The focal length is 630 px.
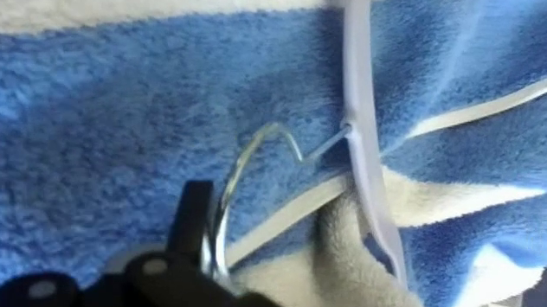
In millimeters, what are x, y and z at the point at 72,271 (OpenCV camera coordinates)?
(-39, 23, 125)

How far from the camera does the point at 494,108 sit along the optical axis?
29.7cm

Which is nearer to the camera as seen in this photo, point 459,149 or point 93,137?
point 93,137

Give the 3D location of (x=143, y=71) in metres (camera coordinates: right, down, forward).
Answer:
(-0.030, -0.019, 0.143)

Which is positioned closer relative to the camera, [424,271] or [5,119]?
[5,119]

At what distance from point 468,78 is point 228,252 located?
0.543ft

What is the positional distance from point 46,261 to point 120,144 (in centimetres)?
2.9

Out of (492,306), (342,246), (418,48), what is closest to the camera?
(342,246)

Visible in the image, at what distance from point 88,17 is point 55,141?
2.6 cm

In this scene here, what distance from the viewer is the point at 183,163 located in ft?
0.492

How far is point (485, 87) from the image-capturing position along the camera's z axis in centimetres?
29.5

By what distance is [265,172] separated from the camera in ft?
0.581

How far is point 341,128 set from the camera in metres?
0.214

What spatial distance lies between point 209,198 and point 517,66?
0.215 m

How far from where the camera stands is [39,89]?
12.0 cm

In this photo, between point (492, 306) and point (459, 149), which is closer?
point (459, 149)

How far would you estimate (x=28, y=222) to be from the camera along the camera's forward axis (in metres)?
0.120

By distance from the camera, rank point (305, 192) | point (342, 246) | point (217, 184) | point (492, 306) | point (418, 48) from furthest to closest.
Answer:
1. point (492, 306)
2. point (418, 48)
3. point (342, 246)
4. point (305, 192)
5. point (217, 184)

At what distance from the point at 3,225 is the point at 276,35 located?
101 millimetres

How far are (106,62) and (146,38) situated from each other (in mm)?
14

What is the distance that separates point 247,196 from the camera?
17.1 centimetres

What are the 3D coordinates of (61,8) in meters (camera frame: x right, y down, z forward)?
(-0.041, -0.028, 0.122)

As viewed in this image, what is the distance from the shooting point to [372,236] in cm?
23.6
